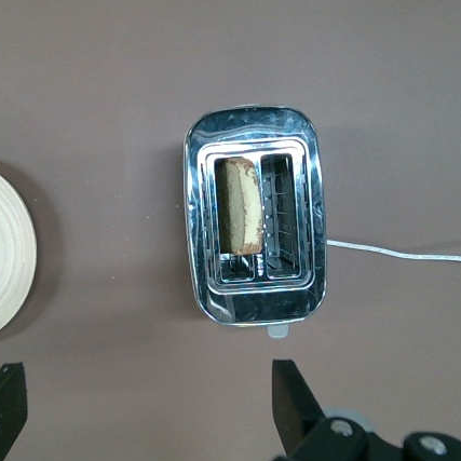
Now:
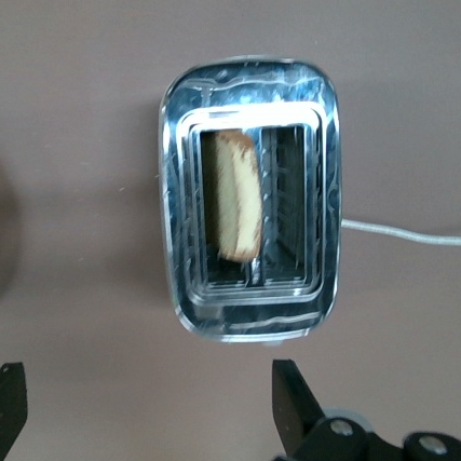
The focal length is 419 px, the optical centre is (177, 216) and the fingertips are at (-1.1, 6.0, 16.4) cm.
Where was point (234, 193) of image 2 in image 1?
[241, 200]
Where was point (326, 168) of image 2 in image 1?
[311, 186]
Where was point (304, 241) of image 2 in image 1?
[298, 242]
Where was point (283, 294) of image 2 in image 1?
[283, 284]
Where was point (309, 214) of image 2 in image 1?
[300, 220]
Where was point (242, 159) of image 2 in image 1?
[246, 174]
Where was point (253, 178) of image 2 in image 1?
[254, 188]
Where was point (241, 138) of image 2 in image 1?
[244, 161]
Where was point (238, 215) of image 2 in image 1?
[244, 217]
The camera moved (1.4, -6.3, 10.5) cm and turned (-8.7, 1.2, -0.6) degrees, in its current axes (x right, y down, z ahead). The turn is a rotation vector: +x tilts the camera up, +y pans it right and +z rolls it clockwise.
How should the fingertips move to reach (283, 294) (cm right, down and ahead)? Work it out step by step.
Same point in image 1: (283, 284)
Lens distortion: small
Without the rotation = (283, 284) rotated by (8.7, -1.2, 0.6) degrees = (272, 221)
Disparity in y = 221 - 294 = -73 px
Pixels from centre = 221 - 216 = 5 px
Depth = (focal length * move down - pixels from centre * move ahead) / disparity = (419 * (-6.3) - 5 * 10.5) / (-73) = (-2639.7 - 52.5) / (-73) = -2692.2 / (-73) = 36.9 cm
Right of the camera = (x - centre x) * depth / focal length = (283 - 177) * 36.9 / 419 = 9.3 cm
Down from the camera = (y - centre y) * depth / focal length = (294 - 216) * 36.9 / 419 = 6.9 cm
Offset = (right, down, depth) - fingertips = (9.3, 6.9, 36.9) - (-1.1, 6.0, 16.4) = (10.4, 0.9, 20.5) cm
Between the fingers? no
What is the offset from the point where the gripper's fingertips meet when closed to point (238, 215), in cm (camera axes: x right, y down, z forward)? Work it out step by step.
Same point in image 1: (244, 217)
Lens distortion: small
Without the rotation = (244, 217) rotated by (8.7, -1.2, 0.6) degrees = (236, 154)
Disparity in y = 154 - 215 = -61 px
Pixels from centre = 154 - 216 = -62 px
Depth = (focal length * move down - pixels from centre * move ahead) / disparity = (419 * (-6.3) - (-62) * 10.5) / (-61) = (-2639.7 - (-651)) / (-61) = -1988.7 / (-61) = 32.6 cm
Right of the camera = (x - centre x) * depth / focal length = (238 - 177) * 32.6 / 419 = 4.7 cm
Down from the camera = (y - centre y) * depth / focal length = (215 - 216) * 32.6 / 419 = -0.1 cm
Offset = (right, down, depth) - fingertips = (4.7, -0.1, 32.6) - (-1.1, 6.0, 16.4) = (5.8, -6.1, 16.2) cm
Between the fingers? no
